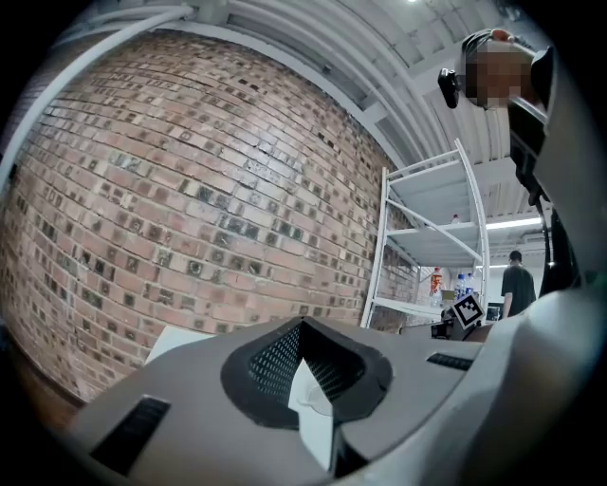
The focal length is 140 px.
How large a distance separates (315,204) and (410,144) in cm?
158.5

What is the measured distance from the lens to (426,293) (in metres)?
1.479

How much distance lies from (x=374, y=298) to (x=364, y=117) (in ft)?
5.242

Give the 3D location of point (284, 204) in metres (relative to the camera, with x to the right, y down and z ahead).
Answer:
(-0.080, -0.153, 0.588)

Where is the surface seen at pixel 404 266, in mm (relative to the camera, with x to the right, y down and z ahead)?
(974, 245, 1198)

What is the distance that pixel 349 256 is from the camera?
771 millimetres

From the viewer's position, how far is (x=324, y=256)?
68.0 centimetres

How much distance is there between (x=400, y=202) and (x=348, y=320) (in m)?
1.070

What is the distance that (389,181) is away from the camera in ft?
3.273

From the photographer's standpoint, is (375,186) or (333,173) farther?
(375,186)

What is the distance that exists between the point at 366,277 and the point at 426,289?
142.2 cm

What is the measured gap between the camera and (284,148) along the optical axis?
0.606m

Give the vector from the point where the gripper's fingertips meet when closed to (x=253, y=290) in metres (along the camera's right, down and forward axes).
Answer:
(-0.190, 0.132, 0.386)

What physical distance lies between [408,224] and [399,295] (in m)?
0.736

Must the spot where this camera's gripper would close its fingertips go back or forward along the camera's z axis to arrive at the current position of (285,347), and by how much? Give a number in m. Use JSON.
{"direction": "back", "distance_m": 0.034}

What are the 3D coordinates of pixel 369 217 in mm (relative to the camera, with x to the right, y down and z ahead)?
(445, -155, 904)

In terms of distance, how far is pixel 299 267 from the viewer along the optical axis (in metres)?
0.603

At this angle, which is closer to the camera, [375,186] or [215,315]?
[215,315]

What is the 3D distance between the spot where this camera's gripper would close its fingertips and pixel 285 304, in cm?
50.0

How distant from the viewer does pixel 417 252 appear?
1.009 meters

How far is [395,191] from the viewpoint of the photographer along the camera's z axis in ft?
3.355

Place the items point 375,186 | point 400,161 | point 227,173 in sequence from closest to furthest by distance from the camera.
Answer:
point 227,173 < point 375,186 < point 400,161

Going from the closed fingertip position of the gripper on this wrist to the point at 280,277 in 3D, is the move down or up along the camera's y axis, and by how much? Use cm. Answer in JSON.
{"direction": "down", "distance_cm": 9.3}

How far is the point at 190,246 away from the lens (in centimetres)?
39.7

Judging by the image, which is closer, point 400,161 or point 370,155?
point 370,155

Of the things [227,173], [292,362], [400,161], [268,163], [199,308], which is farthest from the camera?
[400,161]

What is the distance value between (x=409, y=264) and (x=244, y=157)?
1641 millimetres
